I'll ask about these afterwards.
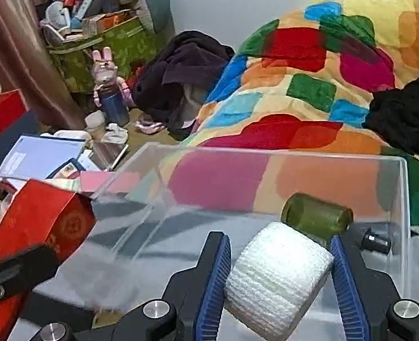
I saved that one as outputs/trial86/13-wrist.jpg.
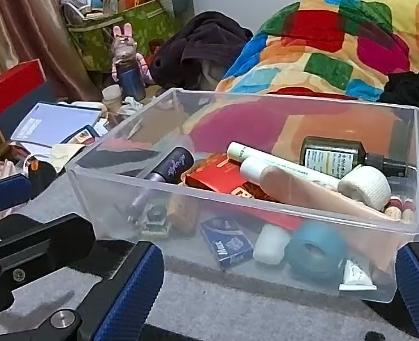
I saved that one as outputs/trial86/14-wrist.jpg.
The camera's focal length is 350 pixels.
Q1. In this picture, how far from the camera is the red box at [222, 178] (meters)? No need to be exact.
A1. 0.30

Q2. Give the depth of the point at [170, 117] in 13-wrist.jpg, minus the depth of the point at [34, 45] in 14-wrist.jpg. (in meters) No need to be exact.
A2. -0.57

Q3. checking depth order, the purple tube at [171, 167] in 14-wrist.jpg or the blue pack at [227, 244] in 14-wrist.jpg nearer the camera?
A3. blue pack

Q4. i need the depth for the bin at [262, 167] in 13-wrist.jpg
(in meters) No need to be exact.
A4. 0.32

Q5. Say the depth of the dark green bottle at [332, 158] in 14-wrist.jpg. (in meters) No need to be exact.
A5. 0.28

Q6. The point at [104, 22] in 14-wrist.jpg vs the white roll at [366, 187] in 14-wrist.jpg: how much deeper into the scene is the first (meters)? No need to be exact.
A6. 1.44

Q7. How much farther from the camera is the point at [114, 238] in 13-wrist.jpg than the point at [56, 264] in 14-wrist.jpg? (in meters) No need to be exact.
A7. 0.20

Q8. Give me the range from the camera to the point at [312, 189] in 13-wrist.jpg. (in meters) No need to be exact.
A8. 0.31

